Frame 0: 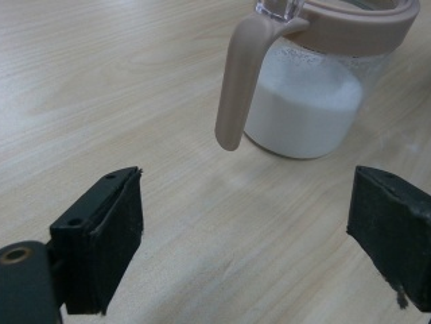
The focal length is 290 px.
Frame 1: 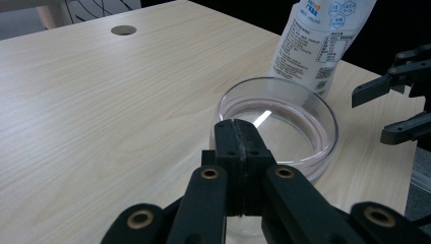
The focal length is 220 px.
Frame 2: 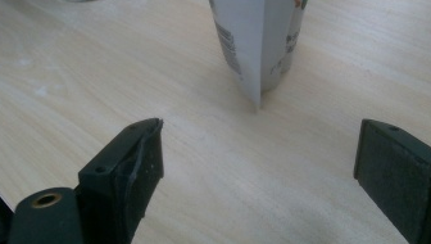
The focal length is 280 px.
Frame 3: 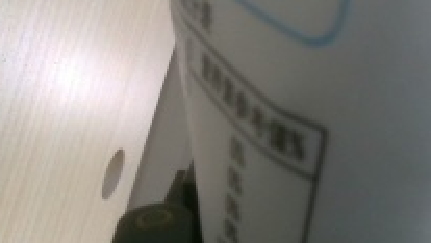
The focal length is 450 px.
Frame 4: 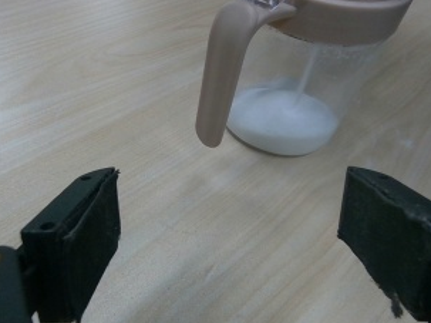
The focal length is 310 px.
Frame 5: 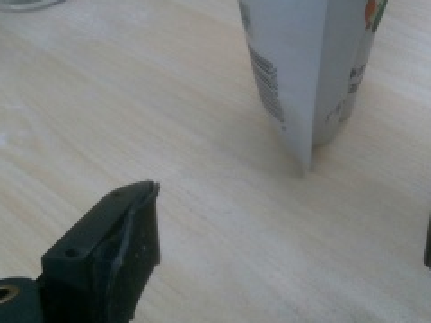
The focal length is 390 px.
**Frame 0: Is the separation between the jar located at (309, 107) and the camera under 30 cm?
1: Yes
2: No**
1

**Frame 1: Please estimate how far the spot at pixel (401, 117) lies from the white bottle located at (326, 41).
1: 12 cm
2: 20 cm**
2

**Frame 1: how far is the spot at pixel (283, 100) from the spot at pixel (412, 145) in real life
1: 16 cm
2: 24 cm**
2

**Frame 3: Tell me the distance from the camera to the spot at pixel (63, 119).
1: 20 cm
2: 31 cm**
2

